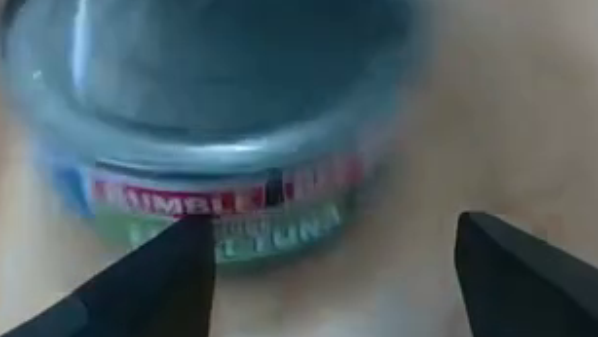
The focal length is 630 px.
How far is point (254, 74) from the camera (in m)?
0.122
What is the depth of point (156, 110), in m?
0.117
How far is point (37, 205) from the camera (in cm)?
14.1
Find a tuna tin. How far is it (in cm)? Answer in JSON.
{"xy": [207, 30], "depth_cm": 12.9}
